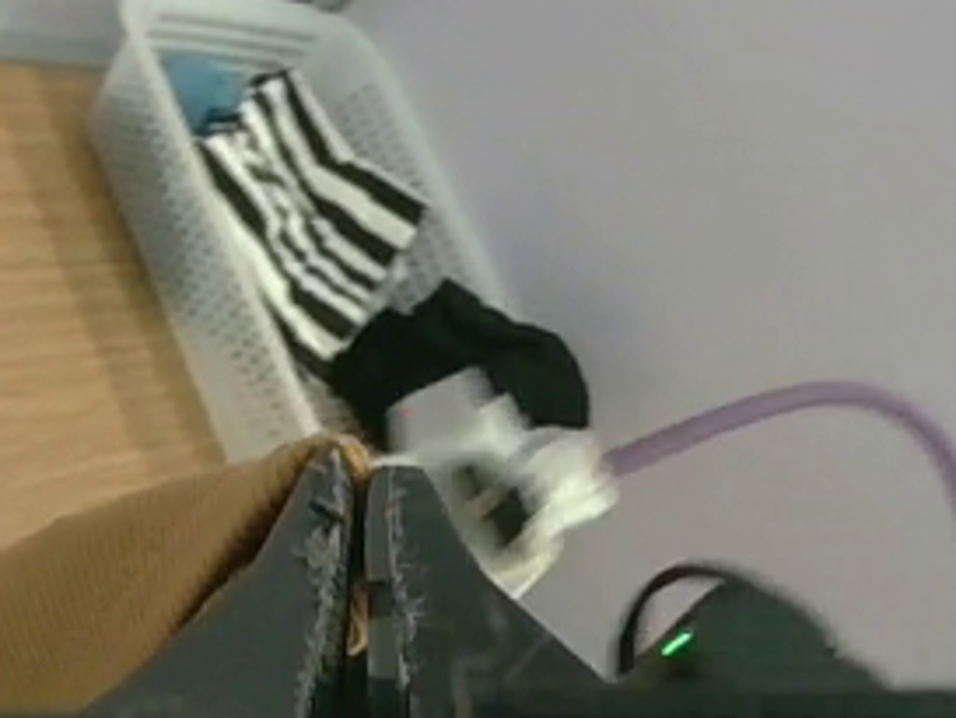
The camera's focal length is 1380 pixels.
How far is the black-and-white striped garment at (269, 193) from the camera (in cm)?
97.9
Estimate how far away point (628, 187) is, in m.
0.930
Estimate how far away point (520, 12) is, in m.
0.970
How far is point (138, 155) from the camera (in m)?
0.873
